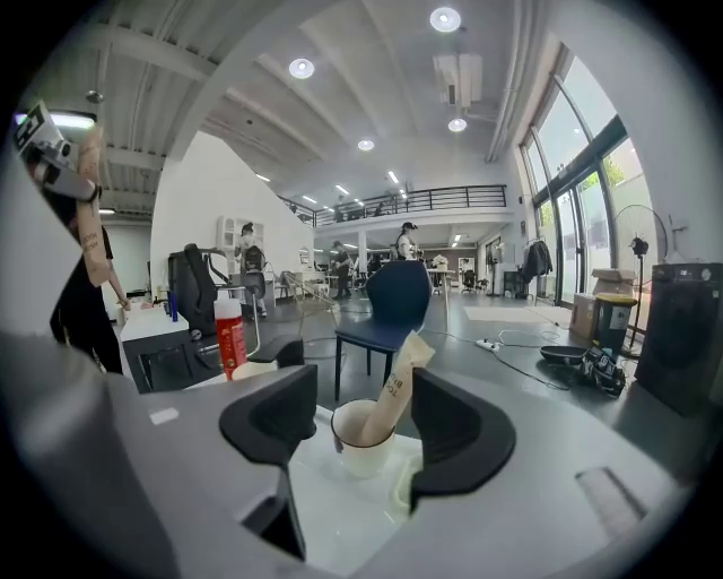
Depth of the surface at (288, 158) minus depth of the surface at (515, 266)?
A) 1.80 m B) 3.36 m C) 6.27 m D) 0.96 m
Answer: A
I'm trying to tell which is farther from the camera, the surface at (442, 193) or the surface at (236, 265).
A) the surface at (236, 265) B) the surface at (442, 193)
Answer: B
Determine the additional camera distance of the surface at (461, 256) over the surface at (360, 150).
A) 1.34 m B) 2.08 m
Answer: A
